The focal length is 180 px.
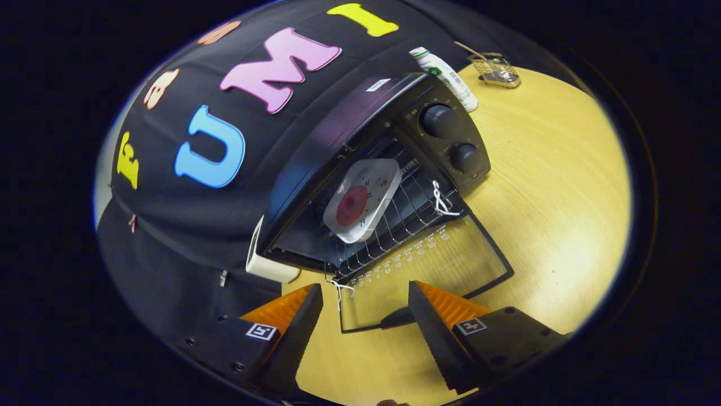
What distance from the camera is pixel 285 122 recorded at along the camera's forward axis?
0.513m

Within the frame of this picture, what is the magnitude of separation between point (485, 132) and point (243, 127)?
69.5 centimetres

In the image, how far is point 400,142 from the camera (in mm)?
159

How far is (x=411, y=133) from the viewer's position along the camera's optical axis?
147 mm

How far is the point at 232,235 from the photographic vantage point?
2.271 feet

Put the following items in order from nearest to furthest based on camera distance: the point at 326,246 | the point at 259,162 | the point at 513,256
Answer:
the point at 513,256 → the point at 326,246 → the point at 259,162

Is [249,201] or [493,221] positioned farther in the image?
[249,201]

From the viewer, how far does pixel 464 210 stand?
20.2 centimetres

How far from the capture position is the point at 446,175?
7.66 inches

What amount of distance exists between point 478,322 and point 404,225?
19.1cm

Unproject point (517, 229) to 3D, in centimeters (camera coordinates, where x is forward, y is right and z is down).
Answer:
(16.6, 18.5, 2.7)

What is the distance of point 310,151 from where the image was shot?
21.7 centimetres

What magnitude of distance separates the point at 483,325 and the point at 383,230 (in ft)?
0.717

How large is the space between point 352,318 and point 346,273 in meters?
0.099

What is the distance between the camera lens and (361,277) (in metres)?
0.311

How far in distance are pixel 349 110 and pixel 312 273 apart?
0.411 meters

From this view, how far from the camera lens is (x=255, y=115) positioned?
46.2cm

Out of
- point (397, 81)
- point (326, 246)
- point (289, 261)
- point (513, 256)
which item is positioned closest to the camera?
point (397, 81)

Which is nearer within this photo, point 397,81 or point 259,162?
point 397,81

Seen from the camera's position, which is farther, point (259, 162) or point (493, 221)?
point (259, 162)

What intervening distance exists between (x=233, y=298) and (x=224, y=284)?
8.9cm

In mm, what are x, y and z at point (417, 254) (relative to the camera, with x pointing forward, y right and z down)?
(259, 78, 74)

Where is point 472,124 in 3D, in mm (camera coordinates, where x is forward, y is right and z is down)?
(145, 109, -100)
